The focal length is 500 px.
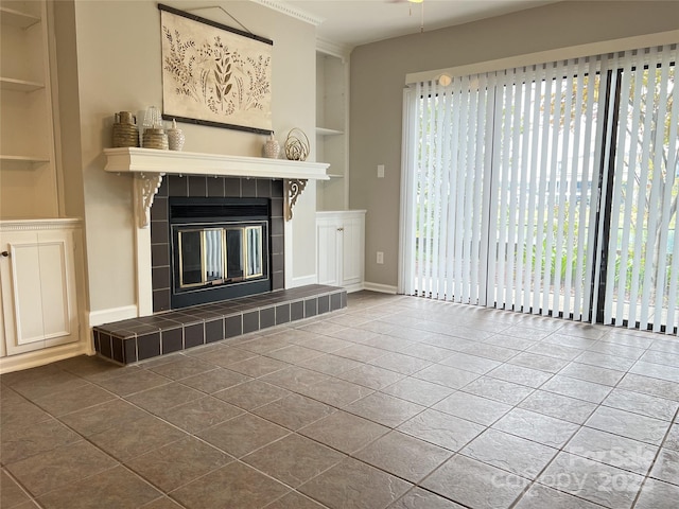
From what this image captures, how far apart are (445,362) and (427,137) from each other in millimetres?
2555

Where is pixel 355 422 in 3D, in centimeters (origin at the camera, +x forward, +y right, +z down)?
(229, 7, 77)

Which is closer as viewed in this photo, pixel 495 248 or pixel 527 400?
pixel 527 400

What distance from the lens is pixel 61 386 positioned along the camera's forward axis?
270cm

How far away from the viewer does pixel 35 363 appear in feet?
9.93

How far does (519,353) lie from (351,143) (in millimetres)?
3082

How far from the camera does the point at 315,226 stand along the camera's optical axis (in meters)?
4.80

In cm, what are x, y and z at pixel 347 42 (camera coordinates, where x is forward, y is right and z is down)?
(527, 8, -222)

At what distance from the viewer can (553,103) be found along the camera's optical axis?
413 centimetres

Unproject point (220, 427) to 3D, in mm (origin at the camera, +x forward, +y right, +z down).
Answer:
(2225, -529, 769)

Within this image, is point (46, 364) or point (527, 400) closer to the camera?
point (527, 400)

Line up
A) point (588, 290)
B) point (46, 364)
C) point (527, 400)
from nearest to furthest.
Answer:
point (527, 400) → point (46, 364) → point (588, 290)

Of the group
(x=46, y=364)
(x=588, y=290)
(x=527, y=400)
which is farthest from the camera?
(x=588, y=290)

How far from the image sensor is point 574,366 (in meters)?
3.06

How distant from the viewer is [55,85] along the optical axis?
3.19 m

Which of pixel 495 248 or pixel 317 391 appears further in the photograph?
pixel 495 248

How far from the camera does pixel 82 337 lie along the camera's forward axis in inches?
127

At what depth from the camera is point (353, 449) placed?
2.05m

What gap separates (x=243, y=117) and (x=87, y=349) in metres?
2.04

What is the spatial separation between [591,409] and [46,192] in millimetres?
3462

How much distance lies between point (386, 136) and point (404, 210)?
81 centimetres

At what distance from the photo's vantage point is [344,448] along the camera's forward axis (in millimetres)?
2059

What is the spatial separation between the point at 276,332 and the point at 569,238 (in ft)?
8.17
